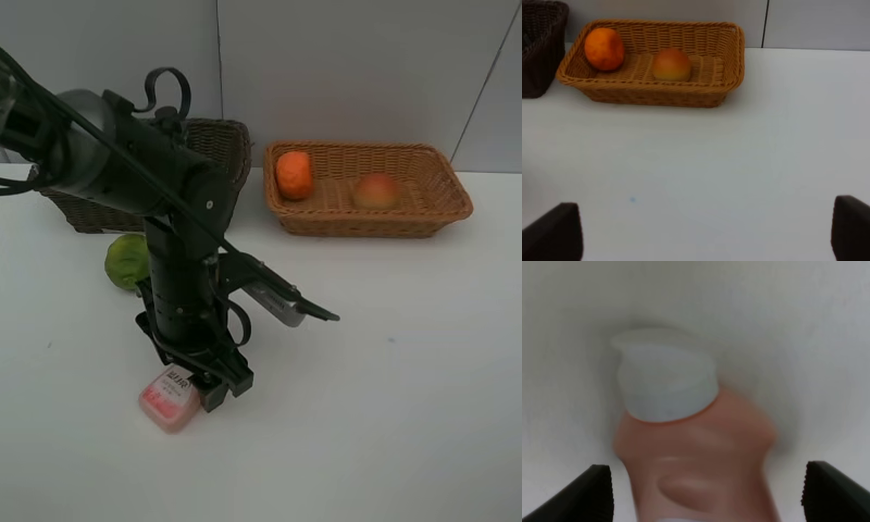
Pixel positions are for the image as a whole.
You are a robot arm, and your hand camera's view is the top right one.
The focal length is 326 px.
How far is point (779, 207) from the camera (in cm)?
41.4
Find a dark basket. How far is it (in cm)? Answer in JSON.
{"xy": [543, 49], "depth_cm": 53.0}
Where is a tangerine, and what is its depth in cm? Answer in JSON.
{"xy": [604, 49], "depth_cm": 56.4}
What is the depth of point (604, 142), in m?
0.501
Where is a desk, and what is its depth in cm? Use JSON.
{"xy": [739, 151], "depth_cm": 47.8}
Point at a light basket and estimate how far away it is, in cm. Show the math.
Pixel: (734, 60)
Edge pixels: (562, 60), (743, 65)
Apparent size = √((743 − 562)² + (65 − 60)²) = 181 px
Physical size ≈ 29.4 cm
Distance from the camera = focal length × physical size / apparent size = 326 × 29.4 / 181 = 53.0 cm
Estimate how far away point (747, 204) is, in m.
0.419
